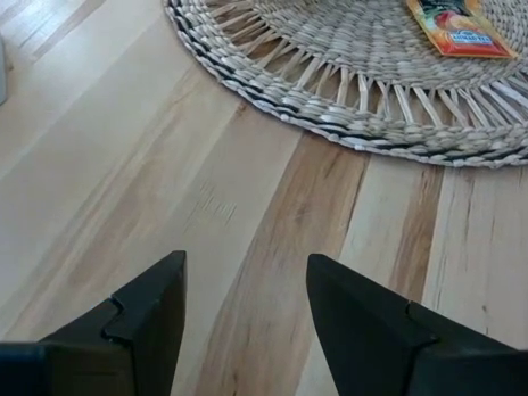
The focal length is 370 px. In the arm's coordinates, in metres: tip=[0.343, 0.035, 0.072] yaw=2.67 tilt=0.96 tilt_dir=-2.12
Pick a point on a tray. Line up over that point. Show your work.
Tray: pixel (372, 51)
Spot straight below the gripper: (229, 336)
Error right in the picture ≈ 0.105 m
Error up in the picture ≈ 0.197 m
Picture right, in the arm's axes = (cos(yaw), sin(yaw)) = (cos(2.67), sin(2.67)) = (-0.891, 0.454)
Picture up, in the arm's axes = (-sin(yaw), cos(yaw)) = (-0.454, -0.891)
Move = error right · picture right + error up · picture up = 0.105 · (-0.891, 0.454) + 0.197 · (-0.454, -0.891) = (-0.183, -0.128) m
New position = tip + move = (0.343, 0.035) + (-0.183, -0.128) = (0.160, -0.093) m
Distance to move = √((-0.183)² + (-0.128)²) = 0.223 m
Lined up already (within 0.02 m)? 0.223 ≥ 0.02, so no
